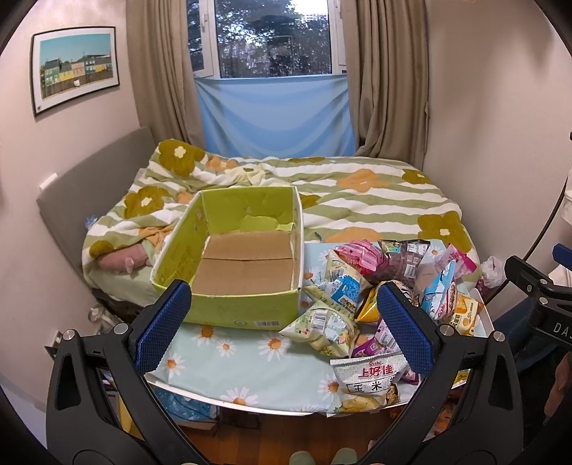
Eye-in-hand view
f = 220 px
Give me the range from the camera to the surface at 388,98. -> 118.3 centimeters.
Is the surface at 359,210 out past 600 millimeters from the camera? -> Yes.
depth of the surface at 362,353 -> 28.8 centimeters.
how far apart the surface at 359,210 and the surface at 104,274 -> 123.6 centimeters.
